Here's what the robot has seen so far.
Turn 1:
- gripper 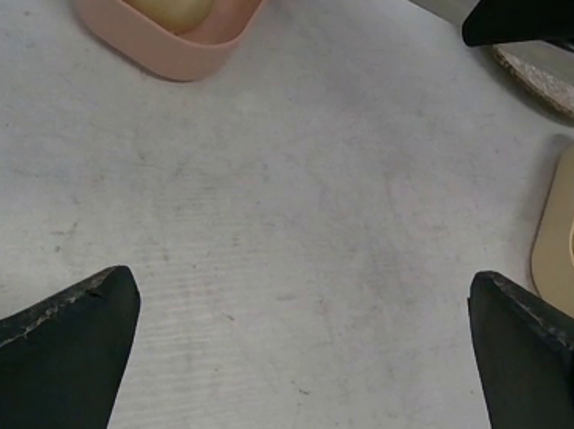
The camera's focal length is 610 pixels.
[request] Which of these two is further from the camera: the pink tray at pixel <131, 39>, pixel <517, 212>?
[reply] Pixel <517, 212>.
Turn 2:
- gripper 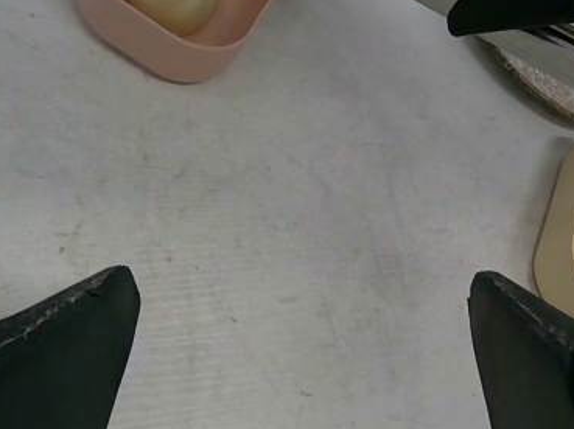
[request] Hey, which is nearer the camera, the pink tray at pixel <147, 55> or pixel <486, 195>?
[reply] The pink tray at pixel <147, 55>.
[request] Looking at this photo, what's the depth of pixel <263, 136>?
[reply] 38.9 cm.
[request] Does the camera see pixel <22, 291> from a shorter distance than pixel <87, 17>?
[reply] Yes.
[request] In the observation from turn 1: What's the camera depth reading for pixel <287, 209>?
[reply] 37.6 cm.
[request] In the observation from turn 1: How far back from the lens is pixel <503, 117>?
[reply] 51.5 cm.
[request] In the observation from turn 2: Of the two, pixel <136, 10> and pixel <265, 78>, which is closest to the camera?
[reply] Pixel <136, 10>.
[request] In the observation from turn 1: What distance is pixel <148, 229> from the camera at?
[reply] 33.0 cm.
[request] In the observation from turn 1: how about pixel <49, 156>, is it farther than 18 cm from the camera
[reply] Yes.
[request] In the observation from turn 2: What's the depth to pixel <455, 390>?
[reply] 38.1 cm.
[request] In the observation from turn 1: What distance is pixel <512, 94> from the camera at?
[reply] 53.4 cm.
